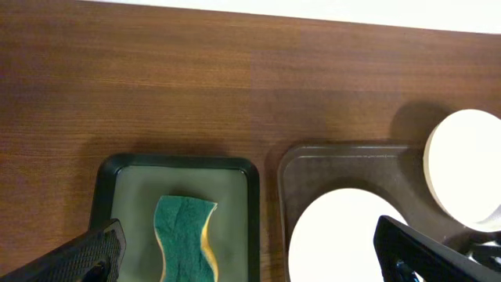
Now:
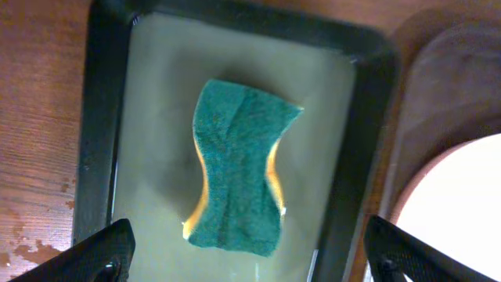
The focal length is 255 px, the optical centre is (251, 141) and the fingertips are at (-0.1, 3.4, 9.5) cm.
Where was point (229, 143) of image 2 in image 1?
[176, 230]
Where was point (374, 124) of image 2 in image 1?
[256, 204]
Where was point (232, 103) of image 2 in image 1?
[175, 207]
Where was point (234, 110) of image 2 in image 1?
[177, 210]
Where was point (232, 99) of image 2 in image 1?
[175, 204]
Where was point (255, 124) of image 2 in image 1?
[189, 216]
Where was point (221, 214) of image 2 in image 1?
[175, 278]
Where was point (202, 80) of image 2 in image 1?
[158, 197]
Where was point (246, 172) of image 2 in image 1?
[187, 246]
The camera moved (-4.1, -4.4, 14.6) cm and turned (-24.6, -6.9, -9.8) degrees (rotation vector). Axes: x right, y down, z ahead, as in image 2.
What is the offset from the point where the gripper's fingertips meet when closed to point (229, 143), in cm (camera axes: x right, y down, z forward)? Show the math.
Match in image 1: (176, 230)
Lens distortion: small
Corrected for the turn = (176, 230) rotated by (24.6, 6.9, 9.8) degrees = (207, 106)
Disparity in y = 106 - 143 = -37 px
Pixels from centre = 106 - 141 = -35 px
Depth = (focal length * move down - pixels from centre * move ahead) / disparity = (255 * (-4.4) - (-35) * 14.6) / (-37) = (-1122 - (-511)) / (-37) = -611 / (-37) = 16.5 cm
Right of the camera = (x - centre x) * depth / focal length = (229 - 251) * 16.5 / 255 = -1.4 cm
Down from the camera = (y - centre y) * depth / focal length = (143 - 141) * 16.5 / 255 = 0.1 cm
Offset = (right, down, depth) - fingertips = (-1.4, 0.1, 16.5) - (-0.1, 3.4, 9.5) = (-1.3, -3.3, 7.0) cm
Between the fingers? no
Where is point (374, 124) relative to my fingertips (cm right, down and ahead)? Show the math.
Match in image 1: (256, 204)
Lens distortion: small
Corrected for the turn = (256, 204) rotated by (24.6, 6.9, 9.8) degrees = (286, 96)
Disparity in x = 286 - 374 = -88 px
Pixels from centre = 286 - 251 = 35 px
Depth = (focal length * move right - pixels from centre * move ahead) / disparity = (255 * (-4.1) - 35 * 14.6) / (-88) = (-1045.5 - 511) / (-88) = -1556.5 / (-88) = 17.7 cm
Right of the camera = (x - centre x) * depth / focal length = (374 - 251) * 17.7 / 255 = 8.5 cm
Down from the camera = (y - centre y) * depth / focal length = (124 - 141) * 17.7 / 255 = -1.2 cm
Offset = (right, down, depth) - fingertips = (8.5, -1.2, 17.7) - (-0.1, 3.4, 9.5) = (8.6, -4.6, 8.2) cm
Between the fingers? no
